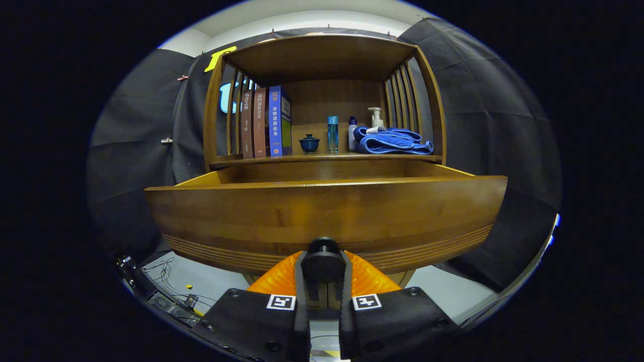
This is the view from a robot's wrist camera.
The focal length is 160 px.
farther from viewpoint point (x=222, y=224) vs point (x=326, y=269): Point (x=222, y=224).
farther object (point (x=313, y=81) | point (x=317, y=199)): Point (x=313, y=81).
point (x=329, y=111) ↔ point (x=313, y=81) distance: 189mm.
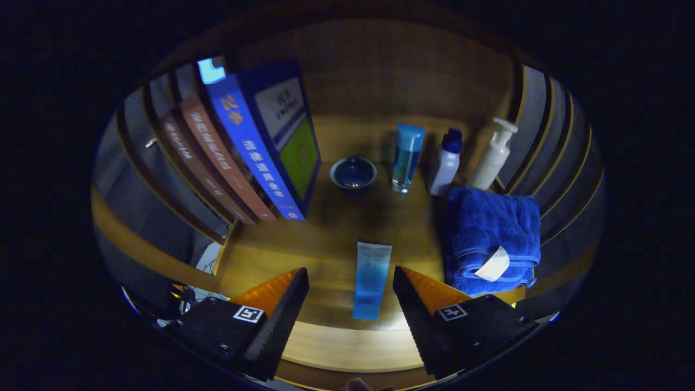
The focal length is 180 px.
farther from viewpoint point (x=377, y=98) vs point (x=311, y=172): Point (x=311, y=172).
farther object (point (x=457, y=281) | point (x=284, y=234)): Point (x=284, y=234).
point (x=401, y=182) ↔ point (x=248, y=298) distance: 298mm.
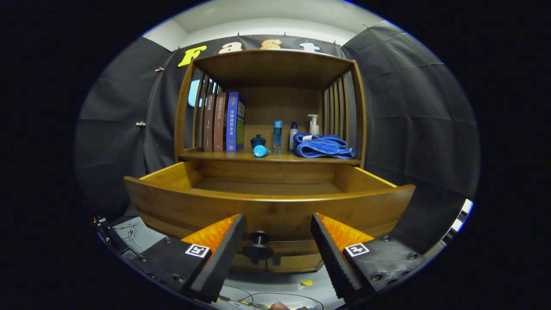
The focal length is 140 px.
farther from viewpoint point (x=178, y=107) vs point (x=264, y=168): Point (x=264, y=168).
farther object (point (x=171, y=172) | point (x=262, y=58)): Point (x=262, y=58).
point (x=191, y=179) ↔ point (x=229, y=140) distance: 237mm.
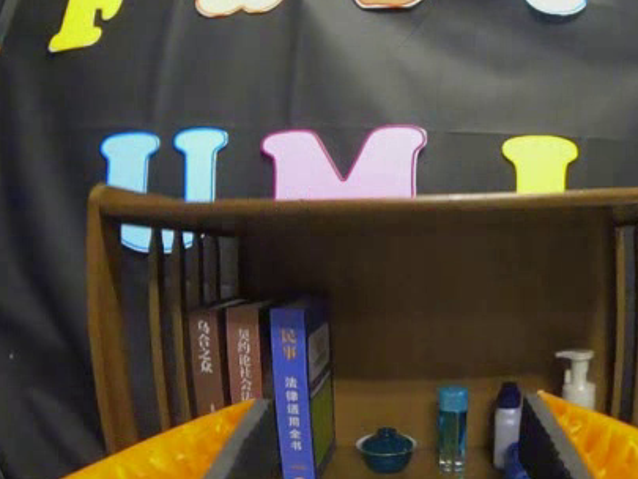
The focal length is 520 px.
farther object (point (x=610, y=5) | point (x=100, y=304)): Point (x=610, y=5).
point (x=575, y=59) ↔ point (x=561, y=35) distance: 82mm.
